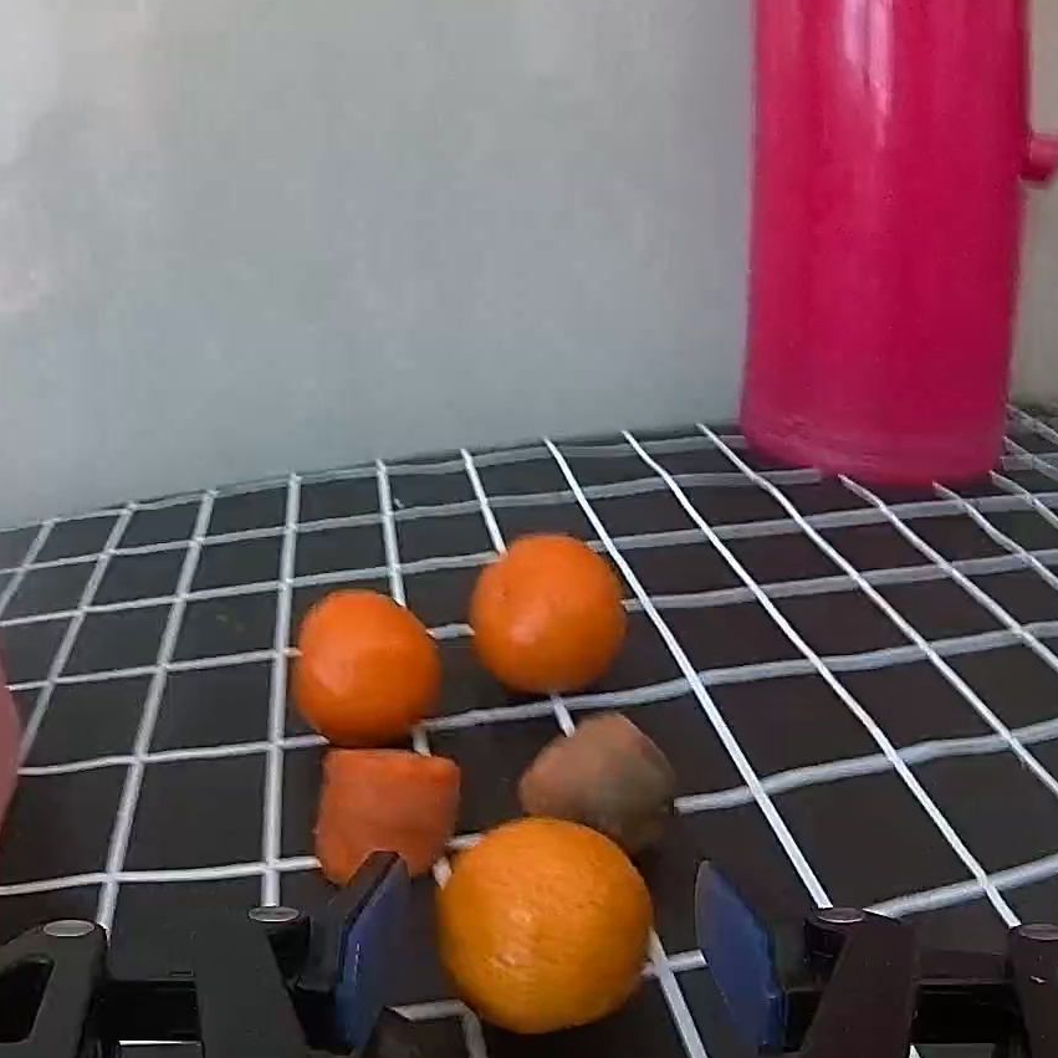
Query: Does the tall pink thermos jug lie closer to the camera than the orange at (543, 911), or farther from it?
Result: Farther.
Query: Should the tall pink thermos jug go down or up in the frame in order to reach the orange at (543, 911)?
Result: Down.
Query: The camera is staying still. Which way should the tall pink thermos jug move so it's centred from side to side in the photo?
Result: Left.
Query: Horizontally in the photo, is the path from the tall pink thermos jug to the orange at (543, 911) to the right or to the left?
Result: Left.
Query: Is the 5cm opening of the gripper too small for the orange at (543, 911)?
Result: No.
